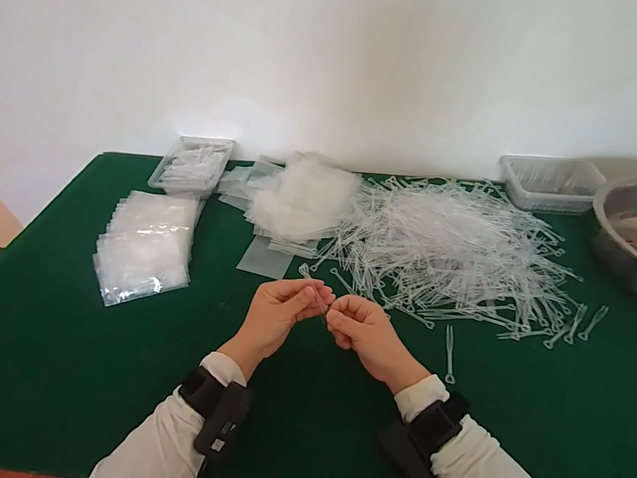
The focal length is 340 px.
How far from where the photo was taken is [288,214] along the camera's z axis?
0.634m

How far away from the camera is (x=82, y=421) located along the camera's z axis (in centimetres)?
66.9

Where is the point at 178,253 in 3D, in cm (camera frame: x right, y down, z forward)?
(-22.4, 2.3, 54.5)

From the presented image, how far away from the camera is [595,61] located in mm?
925

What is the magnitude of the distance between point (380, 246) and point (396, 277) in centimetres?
5.9

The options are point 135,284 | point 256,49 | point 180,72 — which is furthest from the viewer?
point 180,72

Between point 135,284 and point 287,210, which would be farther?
point 287,210

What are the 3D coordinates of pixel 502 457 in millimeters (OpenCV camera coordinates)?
(180, 214, 333)

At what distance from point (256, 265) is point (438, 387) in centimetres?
33.8

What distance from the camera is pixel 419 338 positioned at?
1.608 ft

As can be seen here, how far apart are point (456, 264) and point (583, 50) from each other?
2.604ft

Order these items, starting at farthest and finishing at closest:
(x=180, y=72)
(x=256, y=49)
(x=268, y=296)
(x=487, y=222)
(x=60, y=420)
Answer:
(x=180, y=72), (x=256, y=49), (x=60, y=420), (x=487, y=222), (x=268, y=296)

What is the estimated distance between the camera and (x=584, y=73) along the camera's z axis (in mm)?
948

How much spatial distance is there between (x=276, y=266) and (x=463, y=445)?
365 mm

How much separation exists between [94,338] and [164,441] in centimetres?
45.2

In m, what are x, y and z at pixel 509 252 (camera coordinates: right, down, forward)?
(0.325, 0.024, 0.579)

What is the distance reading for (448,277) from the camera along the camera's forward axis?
549 mm

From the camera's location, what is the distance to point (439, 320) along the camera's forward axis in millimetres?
506

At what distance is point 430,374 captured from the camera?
0.390 meters

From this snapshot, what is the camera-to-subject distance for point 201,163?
2.306 ft

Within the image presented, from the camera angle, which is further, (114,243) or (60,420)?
(60,420)

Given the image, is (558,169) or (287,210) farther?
(558,169)

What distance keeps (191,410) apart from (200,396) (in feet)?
0.054
